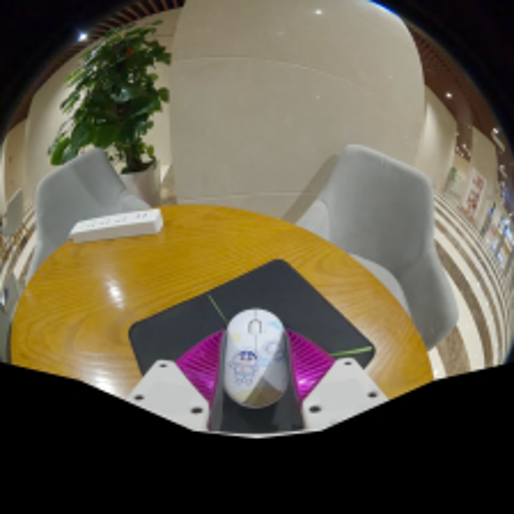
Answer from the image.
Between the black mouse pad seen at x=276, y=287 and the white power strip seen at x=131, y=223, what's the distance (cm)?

That's roughly 28.1 cm.

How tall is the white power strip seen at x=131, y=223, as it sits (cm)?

It stands 2.9 cm high.

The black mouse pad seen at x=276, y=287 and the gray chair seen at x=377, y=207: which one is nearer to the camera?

Looks like the black mouse pad.

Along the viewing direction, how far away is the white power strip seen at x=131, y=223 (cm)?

I'd estimate 31.5 cm.

